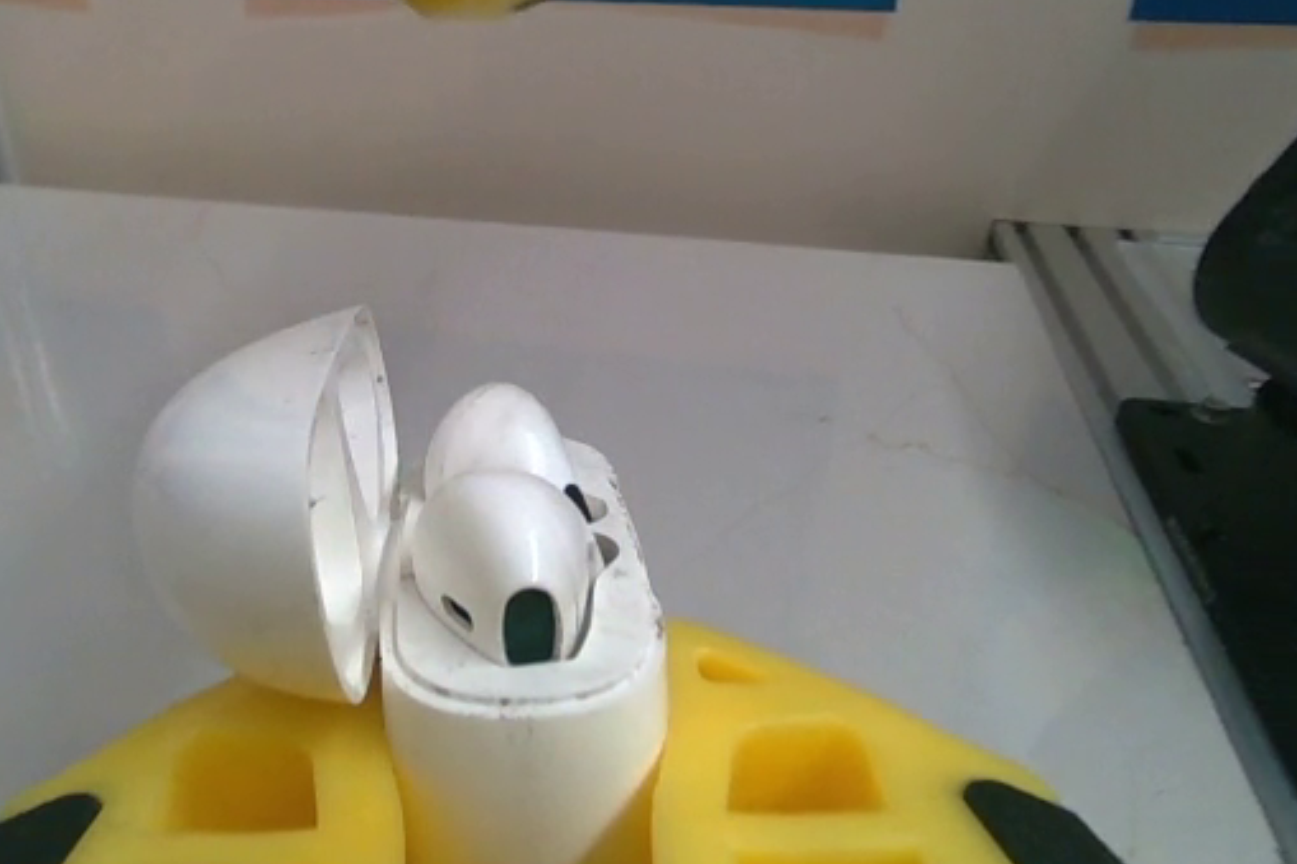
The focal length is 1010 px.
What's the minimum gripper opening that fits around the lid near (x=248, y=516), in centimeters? 2.0 cm.
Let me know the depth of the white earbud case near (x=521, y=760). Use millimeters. 62 mm.
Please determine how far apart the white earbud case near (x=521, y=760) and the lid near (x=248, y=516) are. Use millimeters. 23 mm.
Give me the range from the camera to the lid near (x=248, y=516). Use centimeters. 6.4 cm.
